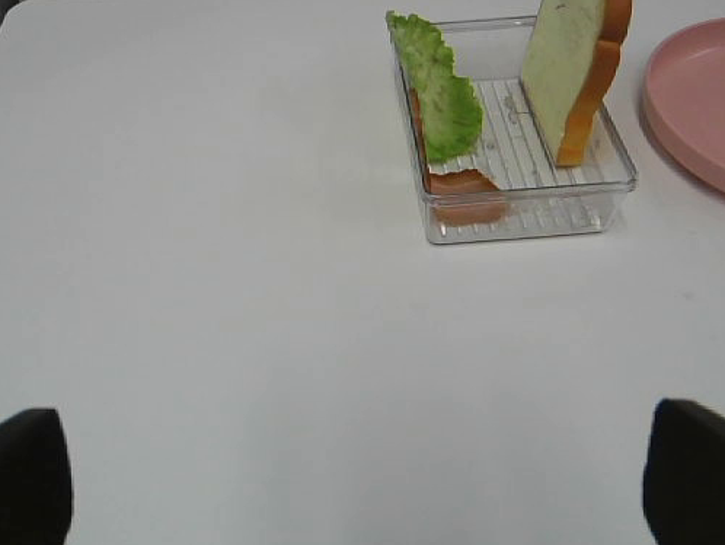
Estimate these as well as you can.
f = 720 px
<question>Based on this photo, what's the distance between the lettuce at (438, 86) and the spot at (217, 356)?</question>
<answer>26.3 cm</answer>
<question>Based on this photo, what's the distance between the spot at (95, 421) and the spot at (58, 538)?</question>
<answer>29.7 cm</answer>
<question>Based on this photo, what's the distance between the spot at (201, 509) and the spot at (240, 277)?</question>
<answer>14.9 cm</answer>
<question>Based on this photo, what's the distance between the spot at (270, 241) and the spot at (163, 315)?</question>
<answer>8.5 cm</answer>
<question>Give me the range from the camera to the spot at (163, 315).</question>
<answer>43.8 cm</answer>
<question>Judging by depth only, is the spot at (217, 356) nearer to the viewer than the lettuce at (438, 86)? Answer yes or no.</question>
<answer>Yes</answer>
<question>Depth-wise, the spot at (95, 421) or the spot at (270, 241): which comes first?</question>
<answer>The spot at (95, 421)</answer>
<question>If I'm looking through this camera, how far away is the spot at (240, 277)?</question>
<answer>45.7 cm</answer>
